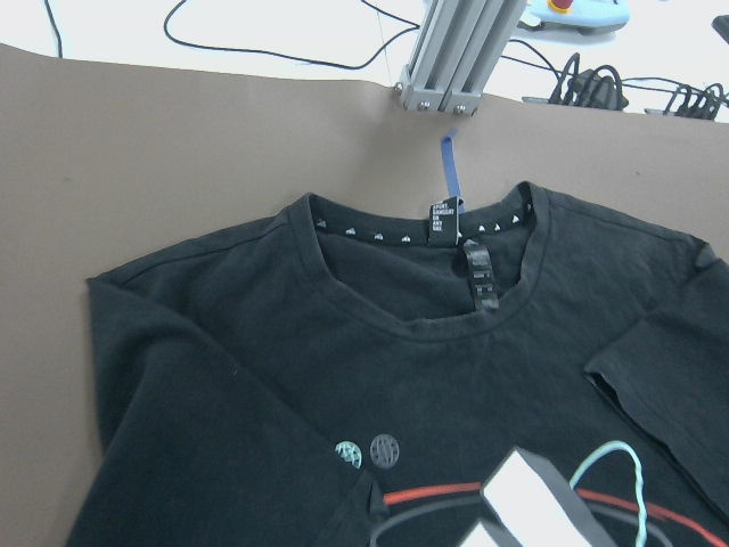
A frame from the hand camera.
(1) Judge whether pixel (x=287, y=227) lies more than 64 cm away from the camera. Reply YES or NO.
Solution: NO.
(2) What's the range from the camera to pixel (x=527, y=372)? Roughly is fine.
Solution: 35 cm.
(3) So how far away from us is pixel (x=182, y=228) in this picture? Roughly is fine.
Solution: 35 cm.
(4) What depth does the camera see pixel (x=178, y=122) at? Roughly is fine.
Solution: 39 cm.
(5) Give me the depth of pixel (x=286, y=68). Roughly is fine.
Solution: 61 cm.
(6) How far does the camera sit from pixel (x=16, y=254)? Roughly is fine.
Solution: 32 cm.
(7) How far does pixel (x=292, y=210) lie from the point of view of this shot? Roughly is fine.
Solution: 36 cm.
